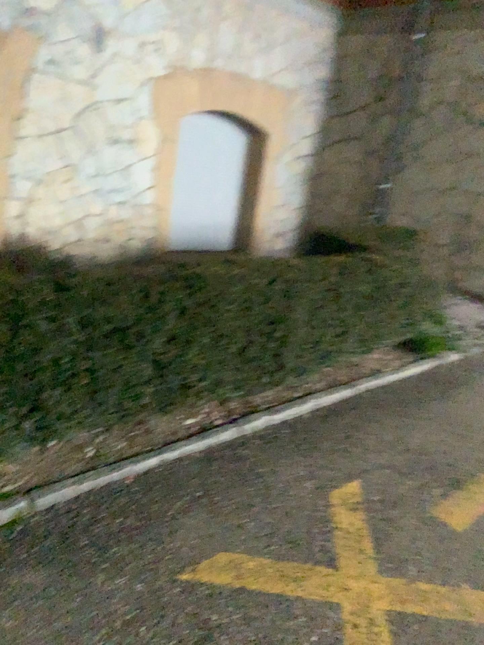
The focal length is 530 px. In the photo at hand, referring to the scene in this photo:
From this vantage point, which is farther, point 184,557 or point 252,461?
point 252,461

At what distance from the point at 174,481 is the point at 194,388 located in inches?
16.3

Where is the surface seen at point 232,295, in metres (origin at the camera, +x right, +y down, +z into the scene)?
(-0.04, -0.10, 2.50)

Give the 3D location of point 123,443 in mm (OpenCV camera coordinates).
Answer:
(-532, 579, 2412)

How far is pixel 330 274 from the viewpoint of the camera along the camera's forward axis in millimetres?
2932

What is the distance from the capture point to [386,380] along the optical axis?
3.56m

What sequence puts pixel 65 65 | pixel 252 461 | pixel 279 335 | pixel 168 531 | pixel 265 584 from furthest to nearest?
pixel 65 65 → pixel 279 335 → pixel 252 461 → pixel 168 531 → pixel 265 584

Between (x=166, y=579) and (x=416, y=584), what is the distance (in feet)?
2.91

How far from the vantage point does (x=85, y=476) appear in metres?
2.18

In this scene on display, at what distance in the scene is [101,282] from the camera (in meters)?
2.15

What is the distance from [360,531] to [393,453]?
0.70 meters

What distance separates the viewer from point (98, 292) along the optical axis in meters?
2.08

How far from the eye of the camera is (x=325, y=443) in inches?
108

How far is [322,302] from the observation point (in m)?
2.90

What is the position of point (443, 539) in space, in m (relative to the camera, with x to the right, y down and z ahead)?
(0.82, 0.91, 2.16)

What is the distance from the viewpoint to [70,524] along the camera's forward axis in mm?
1947

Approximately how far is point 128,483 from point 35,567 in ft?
1.66

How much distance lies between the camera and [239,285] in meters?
2.54

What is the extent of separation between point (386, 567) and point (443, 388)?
1894 mm

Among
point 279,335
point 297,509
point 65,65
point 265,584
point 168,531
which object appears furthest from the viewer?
point 65,65

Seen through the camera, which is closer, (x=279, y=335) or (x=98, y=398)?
(x=98, y=398)

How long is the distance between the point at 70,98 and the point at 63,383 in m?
3.56
